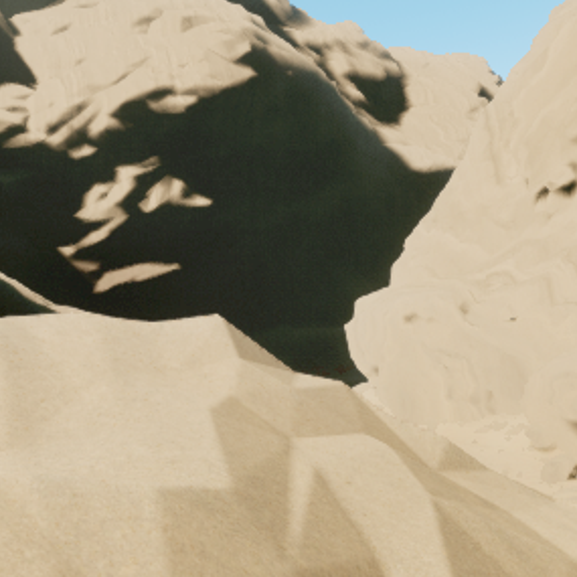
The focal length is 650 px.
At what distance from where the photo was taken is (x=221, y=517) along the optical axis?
160cm

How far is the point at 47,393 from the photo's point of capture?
2.25 m

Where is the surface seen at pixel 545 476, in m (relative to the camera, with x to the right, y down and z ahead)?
(9.13, 6.45, 23.35)

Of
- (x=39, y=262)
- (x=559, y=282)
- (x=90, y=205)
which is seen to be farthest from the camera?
(x=90, y=205)

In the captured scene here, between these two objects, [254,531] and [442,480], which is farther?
[442,480]

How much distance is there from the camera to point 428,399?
32.0 meters

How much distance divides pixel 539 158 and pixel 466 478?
103ft

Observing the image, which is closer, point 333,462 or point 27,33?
point 333,462

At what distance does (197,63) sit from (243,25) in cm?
919

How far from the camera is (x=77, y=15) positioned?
205 feet

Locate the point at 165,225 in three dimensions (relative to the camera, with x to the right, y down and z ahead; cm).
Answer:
(-1055, -588, 5793)

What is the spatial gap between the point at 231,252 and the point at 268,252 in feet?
13.5

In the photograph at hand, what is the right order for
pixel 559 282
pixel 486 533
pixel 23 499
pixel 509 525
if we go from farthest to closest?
pixel 559 282, pixel 509 525, pixel 486 533, pixel 23 499

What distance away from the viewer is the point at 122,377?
2.43 metres

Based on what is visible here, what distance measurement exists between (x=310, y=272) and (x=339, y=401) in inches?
2465

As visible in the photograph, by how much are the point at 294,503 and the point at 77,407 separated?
78cm

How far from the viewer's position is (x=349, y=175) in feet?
235

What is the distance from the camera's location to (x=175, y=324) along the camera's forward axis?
292cm

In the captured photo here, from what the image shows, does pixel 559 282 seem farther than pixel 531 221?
No

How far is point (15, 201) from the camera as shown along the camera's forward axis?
55873mm

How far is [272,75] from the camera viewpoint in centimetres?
6364

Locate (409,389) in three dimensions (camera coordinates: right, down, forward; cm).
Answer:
(612, 476, 3273)

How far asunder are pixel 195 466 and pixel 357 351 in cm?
4039
